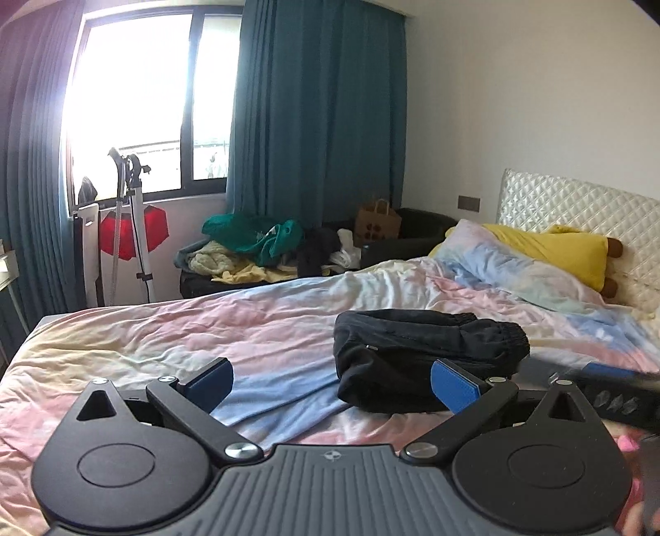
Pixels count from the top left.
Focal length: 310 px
**How far is the spot at (222, 329) from me, looking through this camera? Measure in feet. Reply in plain English.**
In camera coordinates, the spot at (222, 329) has a depth of 2.6 ft.

**Tell me the distance between the camera and the spot at (421, 97). Measure in feet. Reply in plain English.**
Relative to the camera, the spot at (421, 97) sits at a depth of 6.3 ft.

**What's the depth of the spot at (383, 95) in this frame? Measure in feet. Reply in plain English.**
The photo places the spot at (383, 95) at a depth of 6.5 ft.

**What's the depth of the spot at (502, 91) in this frame? Measure in feet. Reply in plain English.**
The distance between the lens and the spot at (502, 91) is 4.4 ft.

**What distance separates the spot at (585, 255) from the spot at (383, 95)? Measure in feet. Reply in plain English.**
The spot at (383, 95) lies at a distance from the spot at (585, 255) of about 5.9 ft.

**What's the z-distance of the spot at (585, 255) from the camera? Measure in feet. Reply in plain English.**
Measured from the camera, the spot at (585, 255) is 3.2 ft away.

